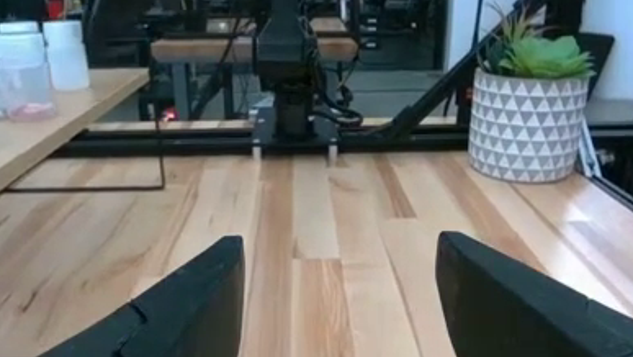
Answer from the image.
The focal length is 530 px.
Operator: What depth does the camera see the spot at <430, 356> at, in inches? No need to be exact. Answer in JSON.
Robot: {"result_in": 14}
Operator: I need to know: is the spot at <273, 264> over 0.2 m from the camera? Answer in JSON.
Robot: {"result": true}
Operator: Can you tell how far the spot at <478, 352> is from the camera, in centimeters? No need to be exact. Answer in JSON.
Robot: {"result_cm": 9}
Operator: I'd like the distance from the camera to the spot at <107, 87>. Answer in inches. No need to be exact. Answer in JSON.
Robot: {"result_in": 20}
